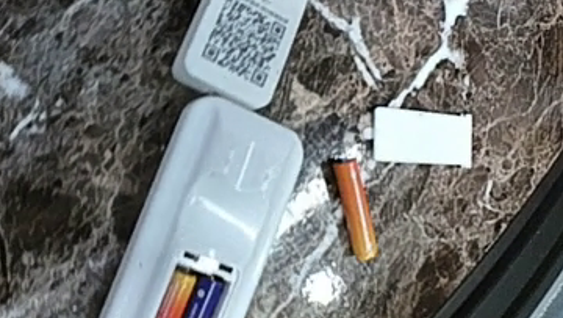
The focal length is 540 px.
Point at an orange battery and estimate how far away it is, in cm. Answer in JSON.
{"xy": [346, 168], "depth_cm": 21.2}
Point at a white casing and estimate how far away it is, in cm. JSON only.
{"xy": [224, 184], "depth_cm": 18.1}
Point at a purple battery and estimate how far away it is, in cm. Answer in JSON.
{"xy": [207, 296], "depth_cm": 17.5}
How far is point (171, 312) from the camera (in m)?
0.170
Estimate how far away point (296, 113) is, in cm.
21.7
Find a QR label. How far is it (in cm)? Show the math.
Location: (247, 33)
Edges: (230, 71), (262, 6)
Size in the image = sqrt((262 - 230)^2 + (71 - 6)^2) = 72 px
Actual size ≈ 2.7 cm
Depth = focal length * actual size / size in the image = 540 * 2.7 / 72 = 20.2 cm
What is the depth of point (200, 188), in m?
0.179
